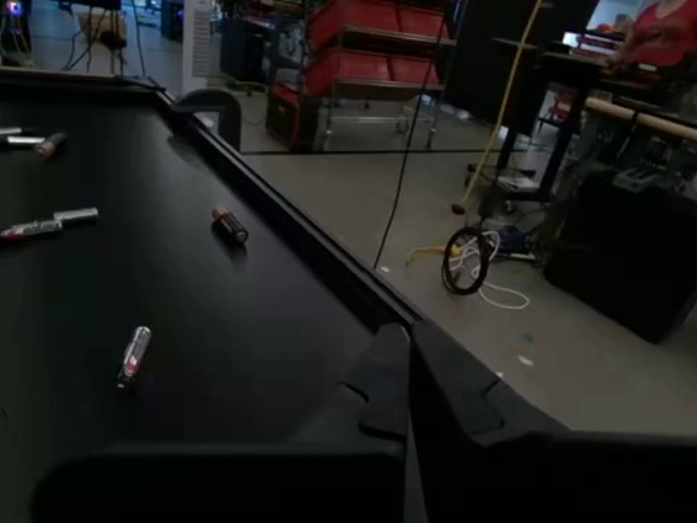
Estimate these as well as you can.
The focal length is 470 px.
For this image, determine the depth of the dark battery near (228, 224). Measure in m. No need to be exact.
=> The dark battery near (228, 224) sits about 0.4 m away.
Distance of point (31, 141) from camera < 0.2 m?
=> no
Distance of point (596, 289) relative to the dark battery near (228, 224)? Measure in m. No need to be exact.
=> Around 2.2 m, point to point.
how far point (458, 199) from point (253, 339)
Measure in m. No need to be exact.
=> About 3.1 m, straight-line.
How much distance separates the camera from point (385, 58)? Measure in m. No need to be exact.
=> Roughly 3.7 m.
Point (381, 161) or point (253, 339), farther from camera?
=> Point (381, 161) is further away.
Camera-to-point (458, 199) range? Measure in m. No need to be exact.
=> It's roughly 3.2 m from the lens.
